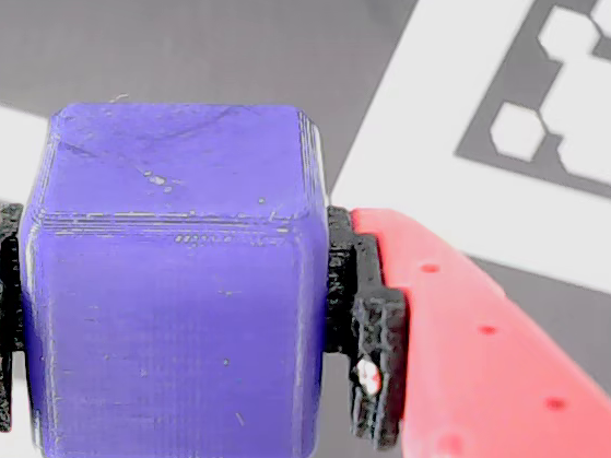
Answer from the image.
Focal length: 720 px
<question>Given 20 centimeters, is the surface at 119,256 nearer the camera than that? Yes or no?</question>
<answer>Yes.</answer>
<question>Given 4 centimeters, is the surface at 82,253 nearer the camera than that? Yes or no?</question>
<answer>No.</answer>
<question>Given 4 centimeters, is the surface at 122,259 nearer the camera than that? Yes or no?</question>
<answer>No.</answer>
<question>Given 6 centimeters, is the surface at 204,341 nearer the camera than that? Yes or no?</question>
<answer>No.</answer>
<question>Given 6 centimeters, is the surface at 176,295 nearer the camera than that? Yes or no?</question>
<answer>No.</answer>
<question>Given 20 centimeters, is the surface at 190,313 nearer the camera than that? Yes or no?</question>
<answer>Yes.</answer>
